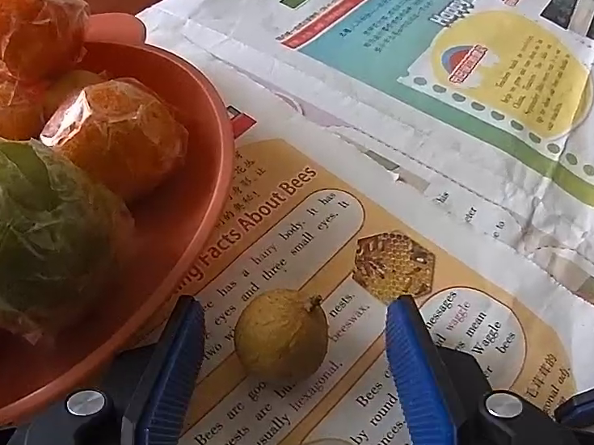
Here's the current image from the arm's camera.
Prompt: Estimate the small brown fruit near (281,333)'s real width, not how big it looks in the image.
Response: 2.1 cm.

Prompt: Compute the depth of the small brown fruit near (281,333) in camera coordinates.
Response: 10.7 cm.

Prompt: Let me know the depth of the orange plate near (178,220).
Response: 13.6 cm.

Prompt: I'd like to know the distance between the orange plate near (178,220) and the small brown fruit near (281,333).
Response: 4.7 cm.

